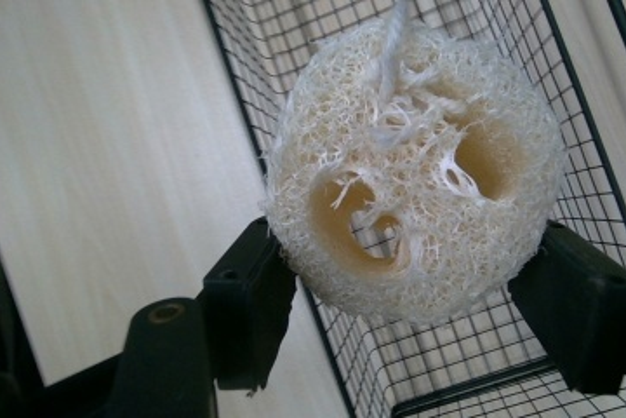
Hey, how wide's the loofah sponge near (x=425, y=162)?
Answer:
Roughly 5.7cm.
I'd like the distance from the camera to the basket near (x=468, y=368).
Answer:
24.6cm or so.
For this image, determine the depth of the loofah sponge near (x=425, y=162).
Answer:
Around 7.3cm.
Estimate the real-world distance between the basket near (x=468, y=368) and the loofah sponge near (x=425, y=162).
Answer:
Looks like 21.4cm.
